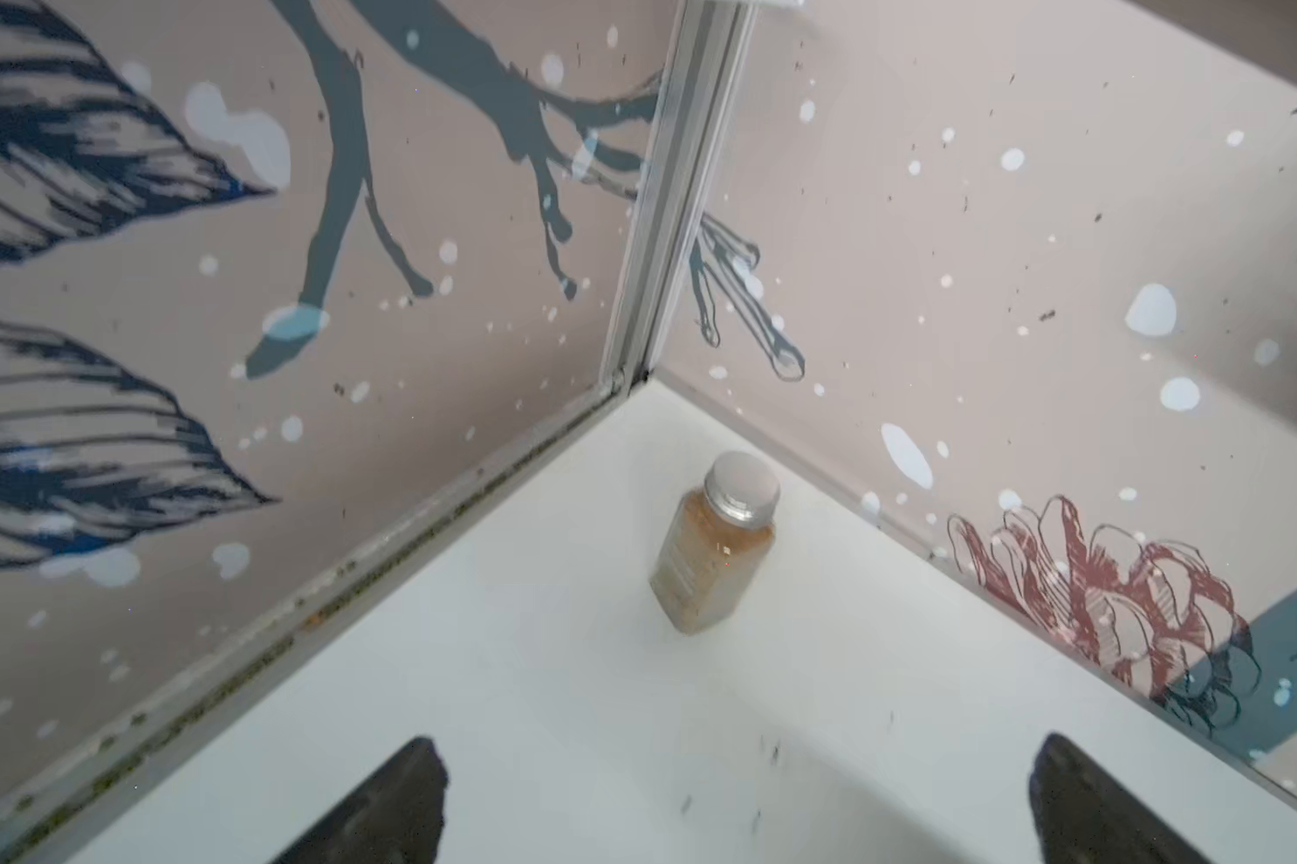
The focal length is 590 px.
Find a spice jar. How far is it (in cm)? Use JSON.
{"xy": [722, 531], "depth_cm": 34.0}
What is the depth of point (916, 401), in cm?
50.0
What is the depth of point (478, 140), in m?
0.318
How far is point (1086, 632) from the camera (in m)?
0.517
